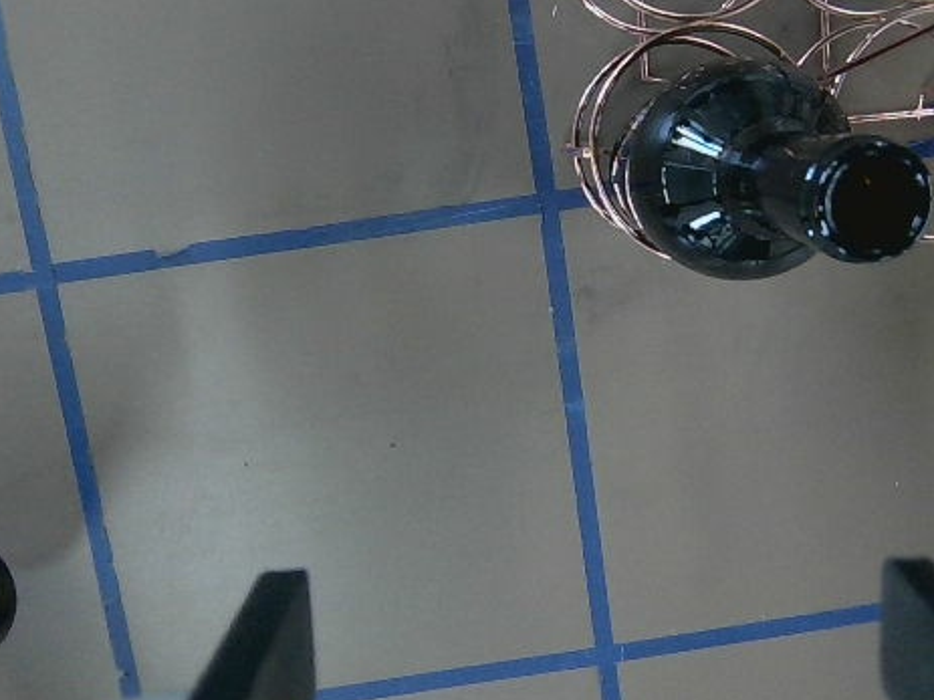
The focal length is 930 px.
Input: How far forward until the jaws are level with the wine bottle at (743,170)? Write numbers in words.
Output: eleven centimetres
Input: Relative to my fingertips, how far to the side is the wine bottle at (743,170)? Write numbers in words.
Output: right by five centimetres
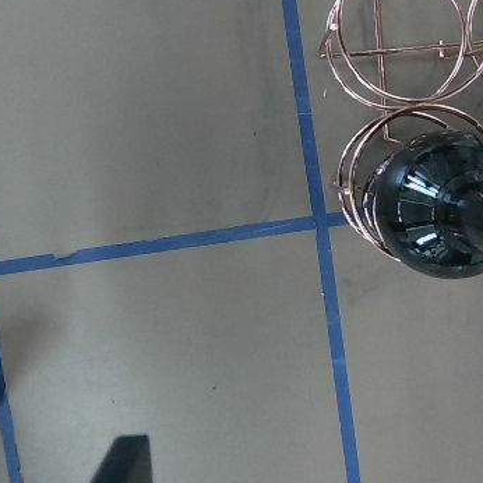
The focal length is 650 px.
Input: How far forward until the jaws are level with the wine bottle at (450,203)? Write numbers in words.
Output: twelve centimetres
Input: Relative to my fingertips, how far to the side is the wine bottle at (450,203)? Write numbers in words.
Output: right by five centimetres
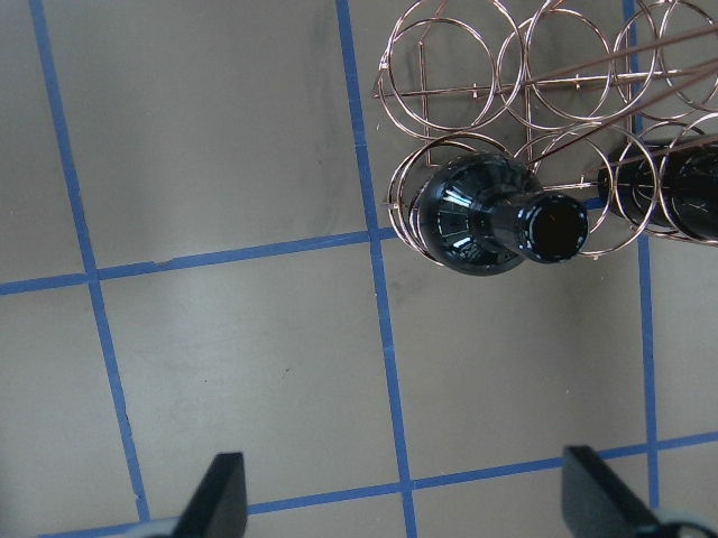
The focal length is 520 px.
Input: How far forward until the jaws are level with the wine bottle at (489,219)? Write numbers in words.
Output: nine centimetres
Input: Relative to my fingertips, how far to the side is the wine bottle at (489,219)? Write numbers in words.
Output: right by five centimetres
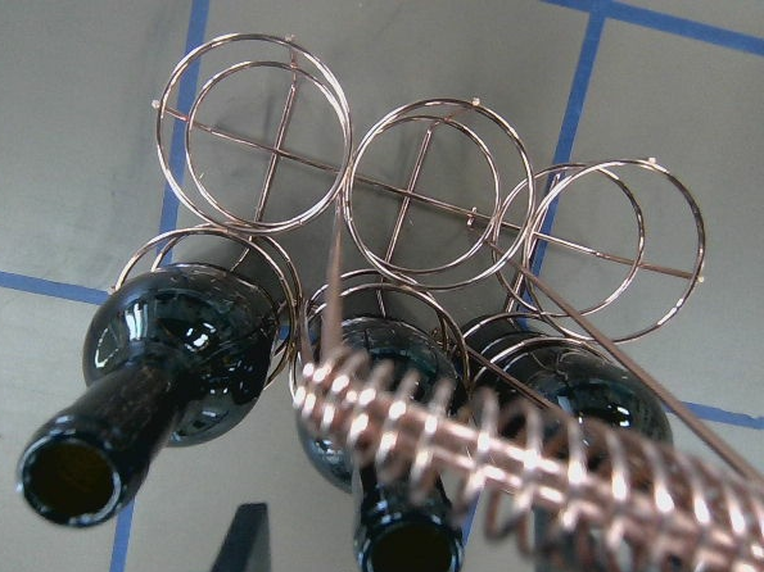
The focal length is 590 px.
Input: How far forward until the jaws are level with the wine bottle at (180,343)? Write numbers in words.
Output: six centimetres
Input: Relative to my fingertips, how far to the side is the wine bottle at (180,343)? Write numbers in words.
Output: left by eight centimetres
